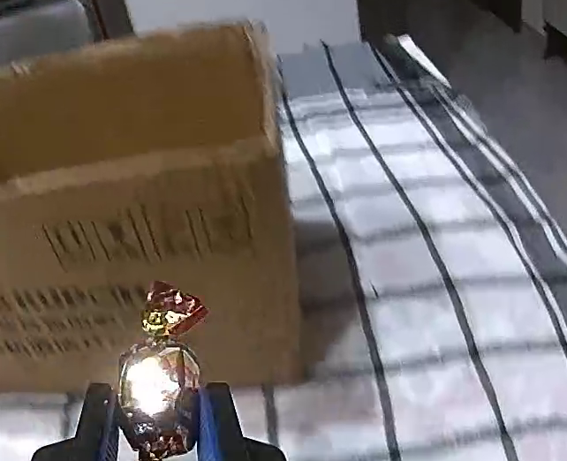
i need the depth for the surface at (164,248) 0.21 metres.
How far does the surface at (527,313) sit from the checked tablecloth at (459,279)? 0.05 metres.
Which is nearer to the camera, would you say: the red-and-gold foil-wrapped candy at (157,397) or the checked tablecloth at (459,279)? The red-and-gold foil-wrapped candy.
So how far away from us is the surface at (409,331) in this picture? 0.31 metres.
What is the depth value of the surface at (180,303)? 0.13 metres.
